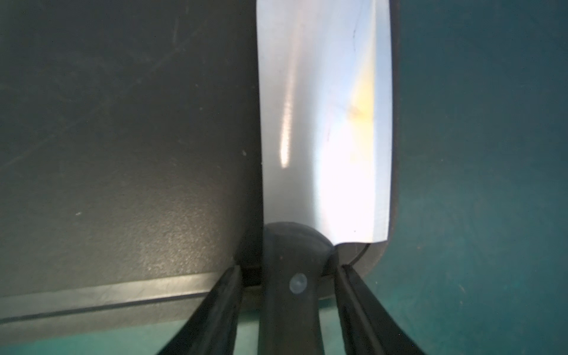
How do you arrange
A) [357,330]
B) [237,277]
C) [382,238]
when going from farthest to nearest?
1. [382,238]
2. [237,277]
3. [357,330]

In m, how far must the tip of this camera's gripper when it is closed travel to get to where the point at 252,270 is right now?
0.02

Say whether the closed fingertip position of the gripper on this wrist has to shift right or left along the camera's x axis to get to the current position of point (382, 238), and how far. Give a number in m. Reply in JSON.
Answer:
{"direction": "right", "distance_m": 0.049}

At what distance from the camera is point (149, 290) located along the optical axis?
96 millimetres

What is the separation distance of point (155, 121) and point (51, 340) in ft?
0.34

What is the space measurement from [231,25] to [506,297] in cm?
21.8

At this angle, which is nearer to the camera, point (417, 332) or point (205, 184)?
point (205, 184)

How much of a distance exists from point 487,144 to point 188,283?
0.590 feet

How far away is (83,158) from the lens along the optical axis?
8.8 centimetres

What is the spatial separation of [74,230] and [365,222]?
5.43 inches

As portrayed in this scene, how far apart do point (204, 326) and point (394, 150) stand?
0.361 feet

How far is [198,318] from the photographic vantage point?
0.06 metres

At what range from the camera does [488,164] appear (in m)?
0.12

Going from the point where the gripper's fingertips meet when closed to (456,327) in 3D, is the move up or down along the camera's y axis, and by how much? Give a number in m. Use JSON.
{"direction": "down", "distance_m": 0.039}

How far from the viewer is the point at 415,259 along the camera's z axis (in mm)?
115

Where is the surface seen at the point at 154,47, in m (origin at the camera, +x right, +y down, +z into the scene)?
(-0.058, -0.052, 0.089)

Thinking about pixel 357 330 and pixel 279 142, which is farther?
pixel 279 142

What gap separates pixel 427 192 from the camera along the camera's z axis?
113 mm

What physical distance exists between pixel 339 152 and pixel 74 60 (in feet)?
0.40

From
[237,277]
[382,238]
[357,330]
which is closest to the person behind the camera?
[357,330]

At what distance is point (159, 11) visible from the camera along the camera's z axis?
0.289 ft

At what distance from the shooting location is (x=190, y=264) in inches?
3.84

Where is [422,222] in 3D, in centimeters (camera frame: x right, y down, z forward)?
(8.0, 2.8, 11.4)

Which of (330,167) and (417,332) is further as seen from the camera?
(417,332)

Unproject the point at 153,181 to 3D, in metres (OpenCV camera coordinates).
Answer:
(-0.060, 0.004, 0.093)

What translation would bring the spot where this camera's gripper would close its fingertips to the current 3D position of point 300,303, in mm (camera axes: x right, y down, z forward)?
(2, 0, -11)

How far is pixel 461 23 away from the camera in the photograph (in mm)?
109
